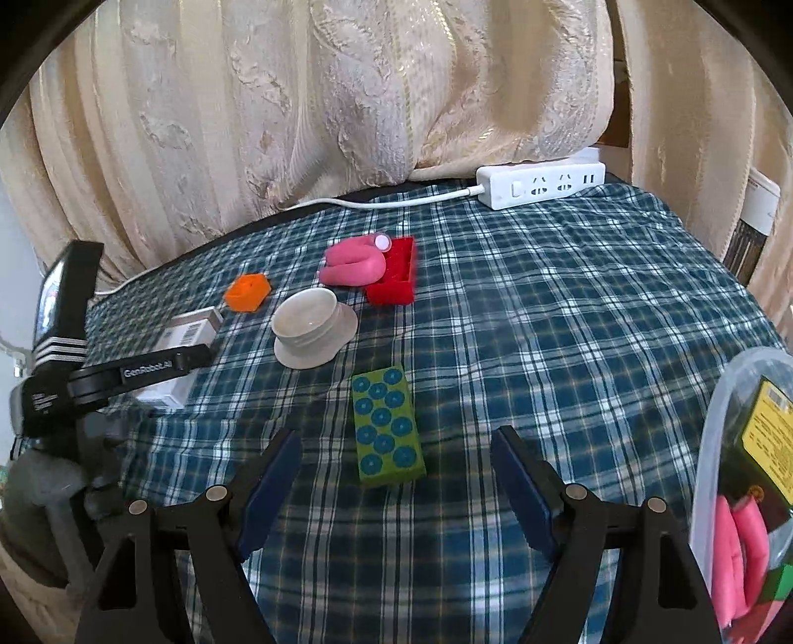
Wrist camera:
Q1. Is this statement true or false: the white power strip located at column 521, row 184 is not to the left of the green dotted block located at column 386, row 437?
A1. true

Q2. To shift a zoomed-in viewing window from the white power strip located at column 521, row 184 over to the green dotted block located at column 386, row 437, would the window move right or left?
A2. left

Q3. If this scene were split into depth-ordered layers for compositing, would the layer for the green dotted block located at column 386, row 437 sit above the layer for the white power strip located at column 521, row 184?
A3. yes

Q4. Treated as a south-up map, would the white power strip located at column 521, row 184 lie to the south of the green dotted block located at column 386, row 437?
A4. yes

